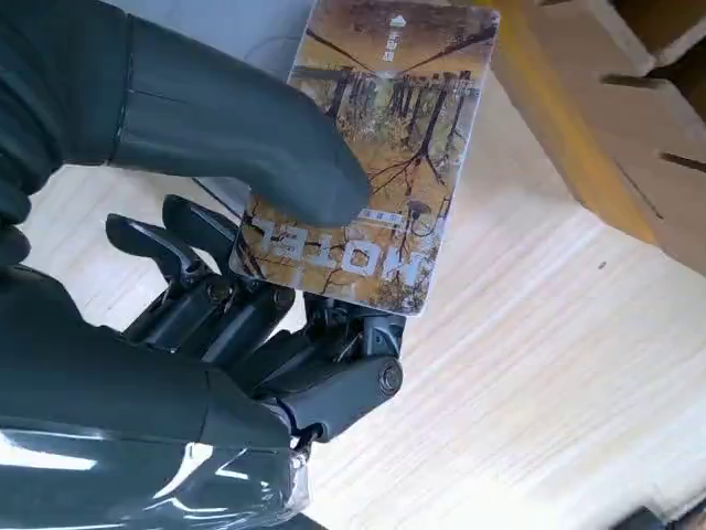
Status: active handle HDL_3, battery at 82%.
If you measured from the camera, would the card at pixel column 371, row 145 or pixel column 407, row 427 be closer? the card at pixel column 371, row 145
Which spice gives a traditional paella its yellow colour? Saffron
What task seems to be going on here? Gripping a hotel key card
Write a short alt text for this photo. Dark robotic fingers hold a card printed with an autumn woodland scene above a pale wooden surface.
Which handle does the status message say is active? The active handle is HDL_3.
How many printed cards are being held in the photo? Just one
